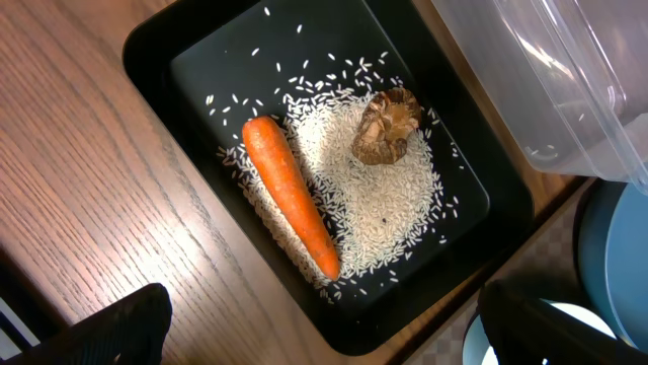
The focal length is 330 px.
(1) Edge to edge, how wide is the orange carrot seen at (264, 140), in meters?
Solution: Somewhere near 0.023 m.
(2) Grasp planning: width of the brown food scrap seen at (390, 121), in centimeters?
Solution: Something like 3.9 cm.
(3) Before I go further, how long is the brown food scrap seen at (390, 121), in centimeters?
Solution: Somewhere around 6.2 cm.
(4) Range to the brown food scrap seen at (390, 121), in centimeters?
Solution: 24.6 cm, roughly.
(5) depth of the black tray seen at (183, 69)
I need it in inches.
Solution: I'd estimate 9.7 in.
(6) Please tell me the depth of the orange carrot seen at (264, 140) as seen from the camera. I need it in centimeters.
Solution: Roughly 22.5 cm from the viewpoint.
